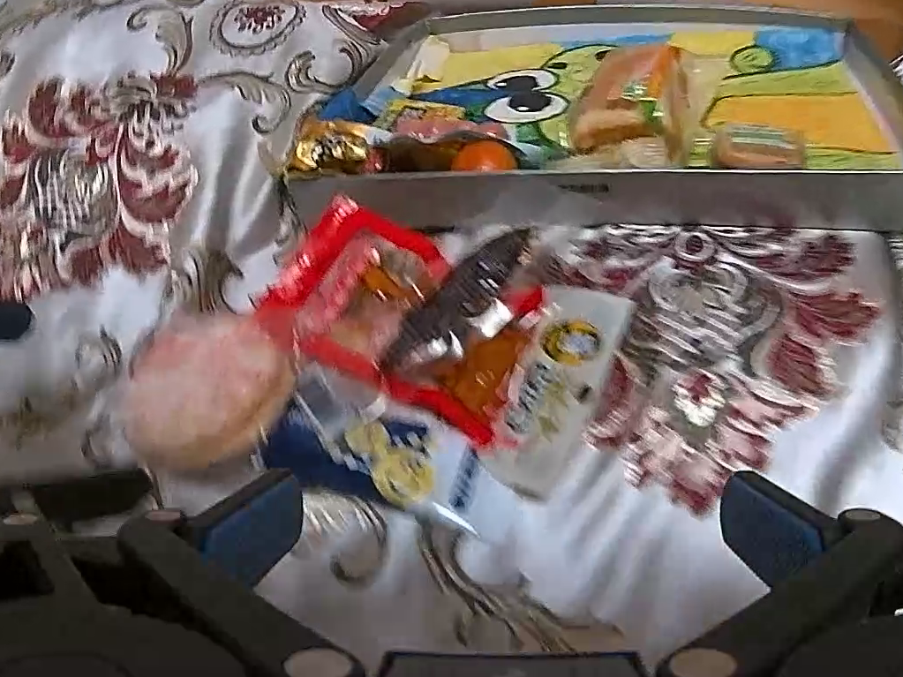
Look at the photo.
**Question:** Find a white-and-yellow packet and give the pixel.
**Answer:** (557, 385)

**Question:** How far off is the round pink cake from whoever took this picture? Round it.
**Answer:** 9 in.

